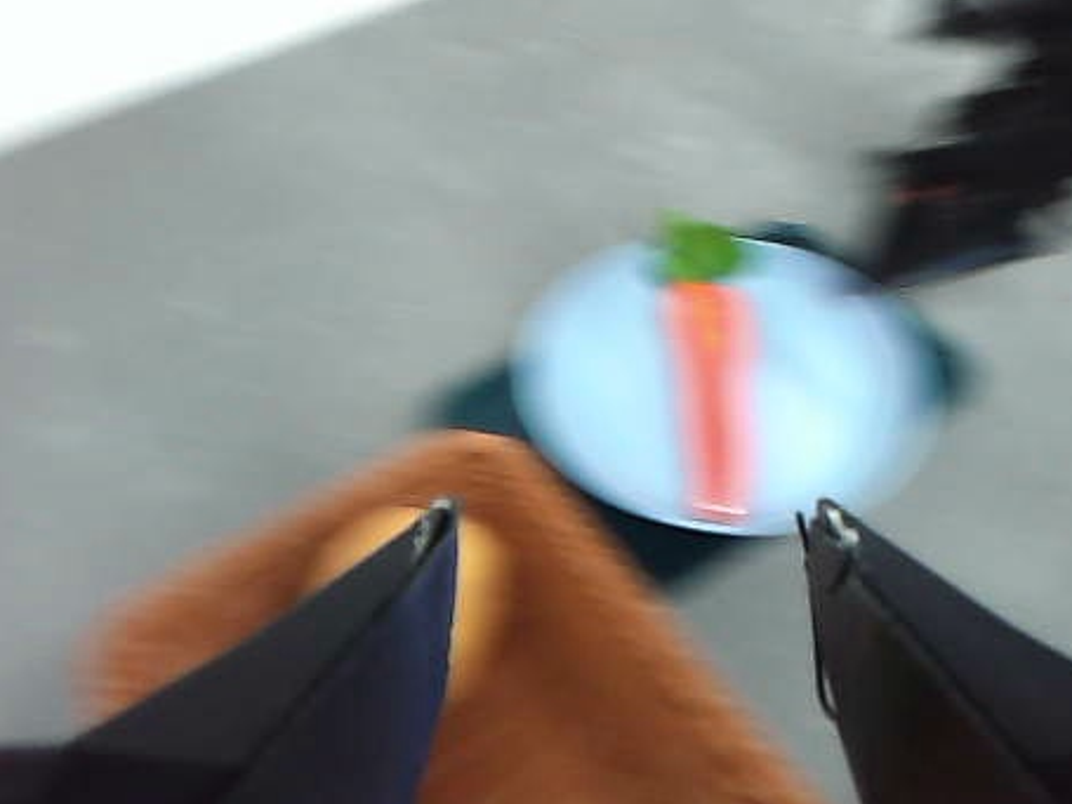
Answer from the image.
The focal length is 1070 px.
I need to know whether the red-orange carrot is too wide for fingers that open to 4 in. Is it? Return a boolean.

false

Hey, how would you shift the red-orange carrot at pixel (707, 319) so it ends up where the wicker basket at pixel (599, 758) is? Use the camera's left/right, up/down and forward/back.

left by 2 in; down by 7 in; back by 7 in

